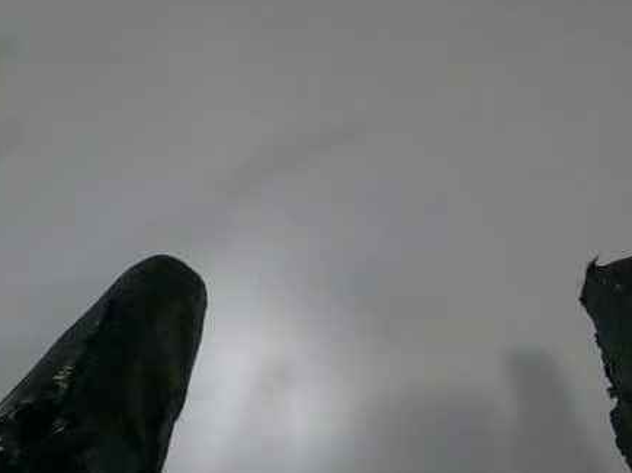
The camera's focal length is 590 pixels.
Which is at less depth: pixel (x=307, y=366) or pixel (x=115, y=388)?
pixel (x=115, y=388)

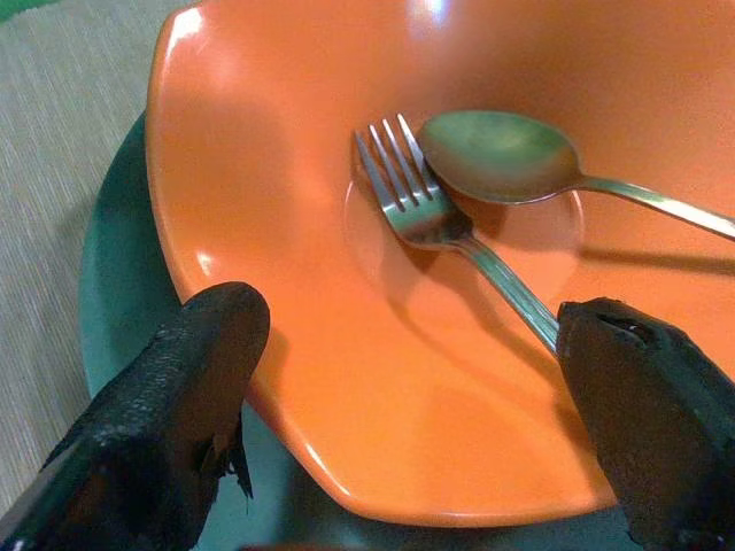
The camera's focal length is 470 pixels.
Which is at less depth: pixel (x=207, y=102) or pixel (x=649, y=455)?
pixel (x=649, y=455)

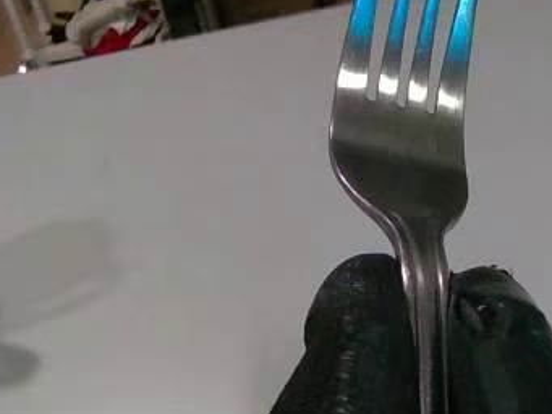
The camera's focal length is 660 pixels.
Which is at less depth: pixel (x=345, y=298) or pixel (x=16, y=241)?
pixel (x=345, y=298)

